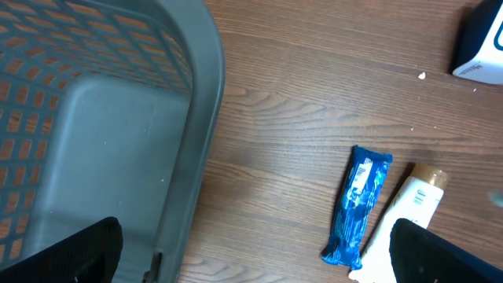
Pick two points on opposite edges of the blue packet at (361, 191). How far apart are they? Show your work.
Physical size ≈ 18.0 cm
Opposite edges: (340, 264), (373, 152)
Apparent size = √((373 - 340)² + (264 - 152)²) = 117 px
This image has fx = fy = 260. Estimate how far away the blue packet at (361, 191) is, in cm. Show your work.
Depth = focal length · physical size / apparent size = 260 · 18.0 / 117 = 40.0 cm
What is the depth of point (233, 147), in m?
0.415
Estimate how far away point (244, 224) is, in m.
0.414
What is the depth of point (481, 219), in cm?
41.2
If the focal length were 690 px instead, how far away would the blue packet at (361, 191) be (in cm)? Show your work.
Depth = focal length · physical size / apparent size = 690 · 18.0 / 117 = 106.2 cm
